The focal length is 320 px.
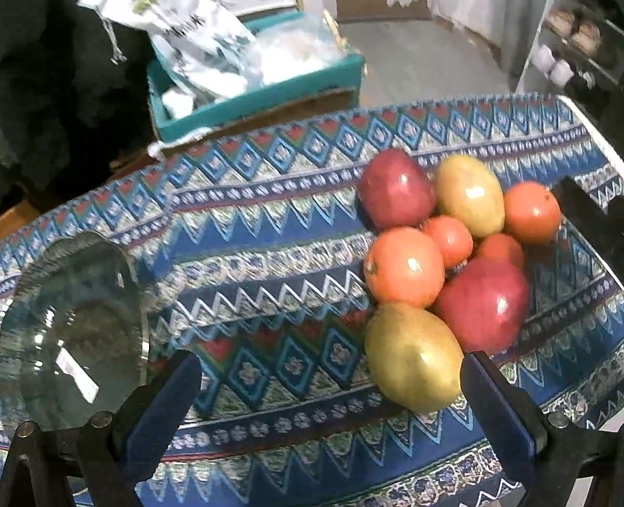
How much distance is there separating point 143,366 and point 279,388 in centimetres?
10.0

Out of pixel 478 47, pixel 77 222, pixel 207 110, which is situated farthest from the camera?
pixel 478 47

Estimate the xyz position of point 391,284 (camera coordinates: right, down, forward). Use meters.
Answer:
(0.055, 0.022, 0.213)

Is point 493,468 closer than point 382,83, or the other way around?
point 493,468

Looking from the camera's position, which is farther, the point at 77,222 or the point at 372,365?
the point at 77,222

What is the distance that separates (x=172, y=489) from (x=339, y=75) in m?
0.580

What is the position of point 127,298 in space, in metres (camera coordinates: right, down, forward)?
(-0.166, 0.039, 0.248)

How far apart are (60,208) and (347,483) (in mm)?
442

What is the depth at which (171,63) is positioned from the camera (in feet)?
1.381

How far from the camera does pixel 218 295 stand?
242mm

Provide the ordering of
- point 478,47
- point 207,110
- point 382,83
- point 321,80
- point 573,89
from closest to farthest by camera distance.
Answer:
1. point 207,110
2. point 321,80
3. point 573,89
4. point 382,83
5. point 478,47

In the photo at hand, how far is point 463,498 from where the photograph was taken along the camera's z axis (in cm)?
15.2

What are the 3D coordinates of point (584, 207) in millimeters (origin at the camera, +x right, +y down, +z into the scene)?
(331, -59, 277)

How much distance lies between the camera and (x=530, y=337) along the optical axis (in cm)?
22.4

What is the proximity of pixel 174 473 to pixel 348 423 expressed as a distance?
0.147m

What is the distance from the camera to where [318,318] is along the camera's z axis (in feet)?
0.805

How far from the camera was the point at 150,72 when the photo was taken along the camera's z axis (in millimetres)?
477

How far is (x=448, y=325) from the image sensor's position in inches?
7.97

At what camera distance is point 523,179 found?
315 mm

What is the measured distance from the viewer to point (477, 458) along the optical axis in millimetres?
171

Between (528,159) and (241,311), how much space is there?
0.383m

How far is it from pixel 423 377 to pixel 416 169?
0.159 metres

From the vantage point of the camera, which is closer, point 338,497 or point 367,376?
point 338,497
